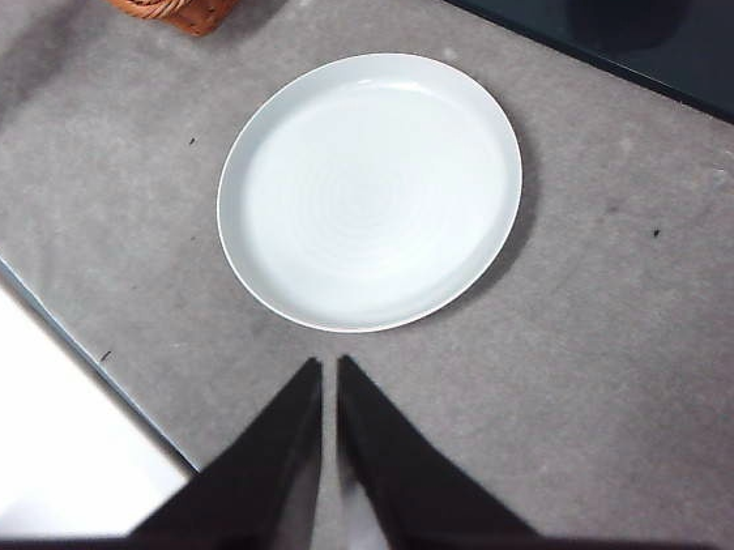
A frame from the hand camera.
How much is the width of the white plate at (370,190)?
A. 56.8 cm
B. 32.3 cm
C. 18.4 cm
C
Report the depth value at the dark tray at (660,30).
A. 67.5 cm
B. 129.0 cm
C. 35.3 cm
C
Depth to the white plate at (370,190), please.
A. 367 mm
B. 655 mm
A
